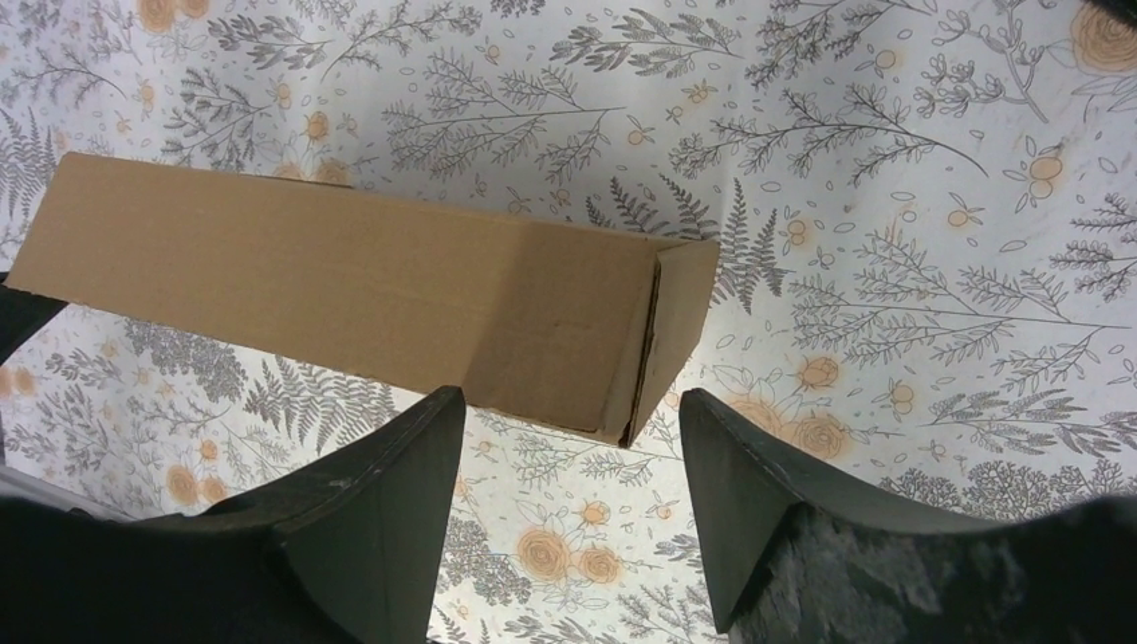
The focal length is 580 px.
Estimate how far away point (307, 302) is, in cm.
19.6
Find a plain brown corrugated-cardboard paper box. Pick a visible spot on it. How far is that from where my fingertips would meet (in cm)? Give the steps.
Where the fingertips would meet: pixel (570, 400), depth ≈ 14.9 cm
Plain brown corrugated-cardboard paper box: pixel (424, 295), depth ≈ 18.6 cm
Ahead = object depth - fingertip depth = 18.6 - 14.9 = 3.7 cm
Right of the fingertips ≈ -4.7 cm
Down from the fingertips ≈ -2.9 cm
Total distance = √(ahead² + right² + down²) = √(3.7² + (-4.7)² + (-2.9)²) = 6.6 cm
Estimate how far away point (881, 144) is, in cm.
30.3
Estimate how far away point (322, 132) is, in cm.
41.3
